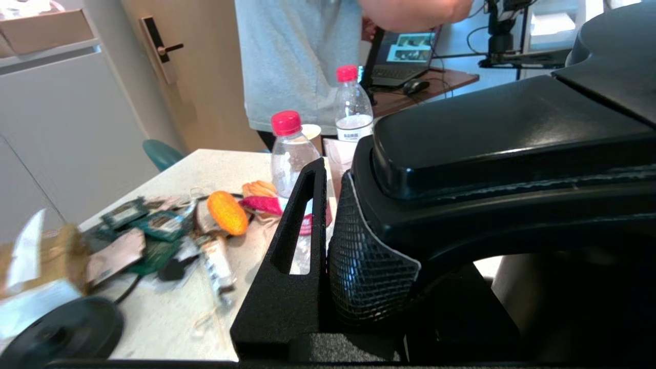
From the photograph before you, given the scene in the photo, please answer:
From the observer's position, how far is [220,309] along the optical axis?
416 mm

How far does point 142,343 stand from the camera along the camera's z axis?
39.4cm

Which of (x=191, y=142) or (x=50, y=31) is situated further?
(x=191, y=142)

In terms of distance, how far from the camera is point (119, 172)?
70.94 inches

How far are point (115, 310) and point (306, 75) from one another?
0.70 metres

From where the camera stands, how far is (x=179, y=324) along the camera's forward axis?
0.41m

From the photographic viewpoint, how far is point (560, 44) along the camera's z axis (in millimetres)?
1314

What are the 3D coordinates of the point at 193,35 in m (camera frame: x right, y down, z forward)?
(-0.924, -1.053, 2.219)

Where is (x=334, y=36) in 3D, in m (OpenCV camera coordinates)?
(0.012, -0.421, 0.896)

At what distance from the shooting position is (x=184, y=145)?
94.90 inches

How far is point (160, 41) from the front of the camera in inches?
80.93

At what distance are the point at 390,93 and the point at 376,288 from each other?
4.072 ft

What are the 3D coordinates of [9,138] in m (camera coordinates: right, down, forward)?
(-1.314, -0.219, 1.338)

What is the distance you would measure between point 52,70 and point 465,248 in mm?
1986

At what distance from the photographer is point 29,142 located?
4.616 feet

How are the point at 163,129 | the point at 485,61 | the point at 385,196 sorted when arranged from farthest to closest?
the point at 163,129, the point at 485,61, the point at 385,196

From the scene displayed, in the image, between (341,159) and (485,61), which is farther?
(485,61)

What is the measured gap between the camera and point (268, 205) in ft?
1.85

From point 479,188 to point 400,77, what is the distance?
137.8 cm

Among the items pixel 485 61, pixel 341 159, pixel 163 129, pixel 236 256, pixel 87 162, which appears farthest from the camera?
pixel 163 129

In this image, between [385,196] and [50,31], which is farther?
[50,31]

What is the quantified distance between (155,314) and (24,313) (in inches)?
6.35

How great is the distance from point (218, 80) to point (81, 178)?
1.15 metres
